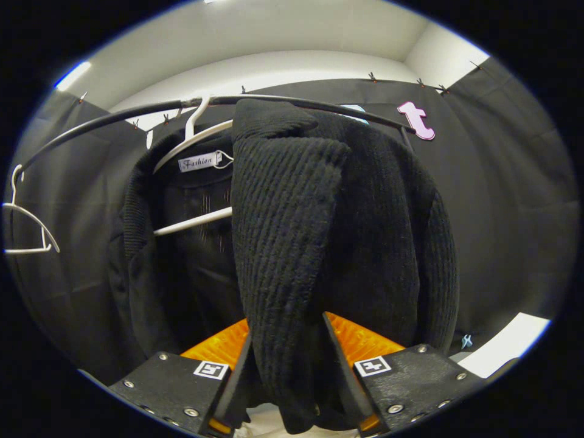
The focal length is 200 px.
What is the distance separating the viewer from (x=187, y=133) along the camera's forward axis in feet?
0.592

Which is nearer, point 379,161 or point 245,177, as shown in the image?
point 245,177

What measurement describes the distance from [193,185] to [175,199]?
0.033 meters

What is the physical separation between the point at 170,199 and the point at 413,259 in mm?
247

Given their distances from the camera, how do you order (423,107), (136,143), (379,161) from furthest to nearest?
(136,143) → (423,107) → (379,161)

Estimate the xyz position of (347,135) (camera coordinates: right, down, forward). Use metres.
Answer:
(0.037, -0.063, 0.115)

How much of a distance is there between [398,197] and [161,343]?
10.44 inches

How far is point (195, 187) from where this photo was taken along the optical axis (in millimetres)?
191

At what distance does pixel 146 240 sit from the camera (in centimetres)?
16.5

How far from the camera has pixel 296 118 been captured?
104 mm

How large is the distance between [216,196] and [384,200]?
0.502 feet

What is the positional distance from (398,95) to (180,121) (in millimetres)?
1325

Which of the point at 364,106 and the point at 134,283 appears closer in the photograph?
the point at 134,283

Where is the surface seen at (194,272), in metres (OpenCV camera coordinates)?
(-0.110, 0.068, 0.191)

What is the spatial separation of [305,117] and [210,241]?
16.1 centimetres

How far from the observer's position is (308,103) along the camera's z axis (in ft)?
0.831

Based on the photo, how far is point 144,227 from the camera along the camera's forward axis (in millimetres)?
167

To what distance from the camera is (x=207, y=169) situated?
186 millimetres

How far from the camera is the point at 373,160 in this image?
4.35 inches

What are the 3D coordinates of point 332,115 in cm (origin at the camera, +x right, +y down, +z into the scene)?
(2.9, -8.4, 11.9)

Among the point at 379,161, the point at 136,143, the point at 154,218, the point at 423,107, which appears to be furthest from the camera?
the point at 136,143

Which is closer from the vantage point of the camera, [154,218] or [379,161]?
[379,161]

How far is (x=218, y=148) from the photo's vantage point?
0.593 feet
